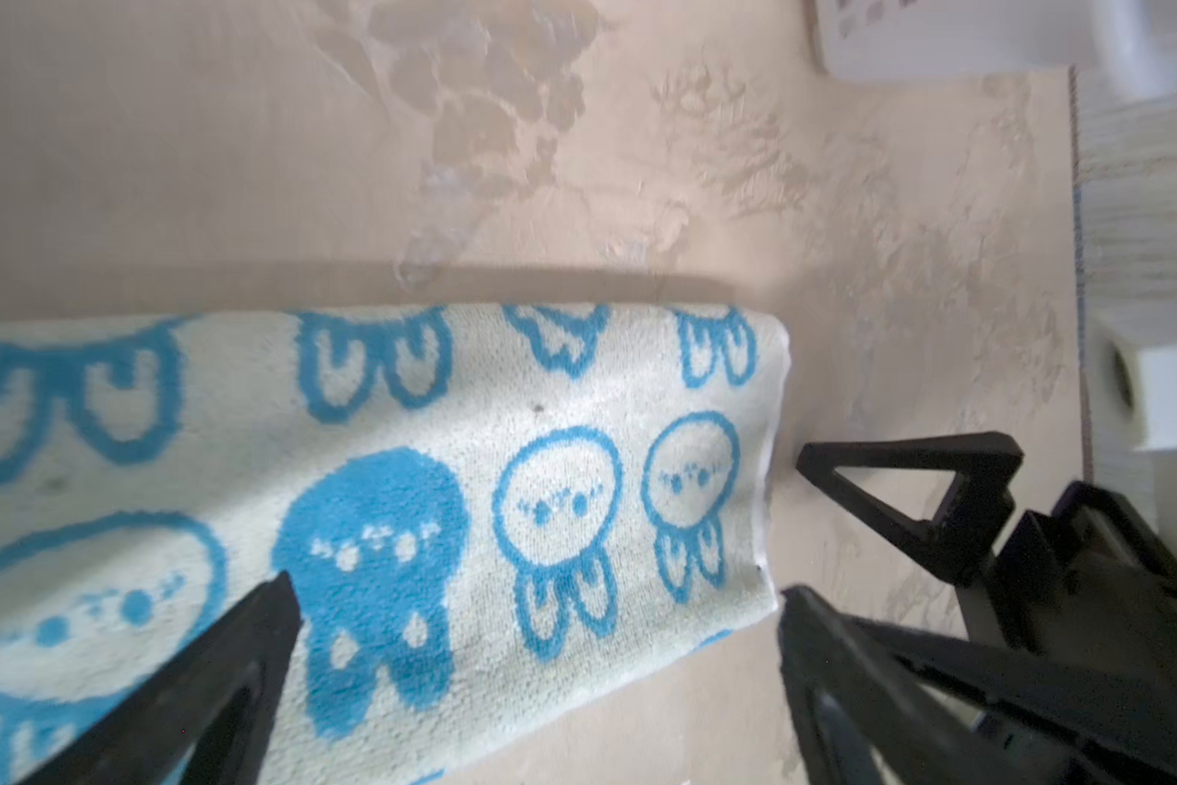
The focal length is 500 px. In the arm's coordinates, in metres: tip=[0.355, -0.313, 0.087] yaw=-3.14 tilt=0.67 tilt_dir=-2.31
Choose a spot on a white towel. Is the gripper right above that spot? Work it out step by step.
White towel: pixel (496, 475)
Where the gripper would land: (434, 517)
Offset right in the picture ≈ 0.018 m
Offset up in the picture ≈ 0.009 m
Picture right, in the arm's axes = (cos(yaw), sin(yaw)) = (cos(-3.14), sin(-3.14)) = (-1.000, -0.002)
Picture up, in the arm's axes = (-sin(yaw), cos(yaw)) = (0.002, -1.000)
Move = offset right · picture right + offset up · picture up = 0.018 · (-1.000, -0.002) + 0.009 · (0.002, -1.000) = (-0.018, -0.009) m
New position = tip + move = (0.355, -0.313) + (-0.018, -0.009) = (0.337, -0.322) m
Length of the move = √((-0.018)² + (-0.009)²) = 0.02012 m
Lined up (within 0.02 m)? 0.02012 ≥ 0.02, so no
